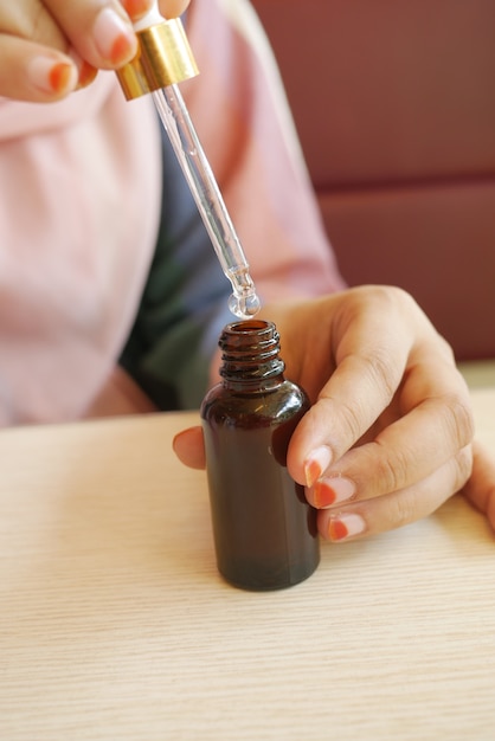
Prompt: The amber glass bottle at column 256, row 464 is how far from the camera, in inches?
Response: 14.2

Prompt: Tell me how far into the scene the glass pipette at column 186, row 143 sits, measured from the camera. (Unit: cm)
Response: 35.8

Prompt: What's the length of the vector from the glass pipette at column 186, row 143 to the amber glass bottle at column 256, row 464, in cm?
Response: 9.4

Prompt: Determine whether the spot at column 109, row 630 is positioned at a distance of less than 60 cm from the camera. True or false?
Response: true

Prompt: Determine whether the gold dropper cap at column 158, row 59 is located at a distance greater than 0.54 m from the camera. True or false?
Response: false

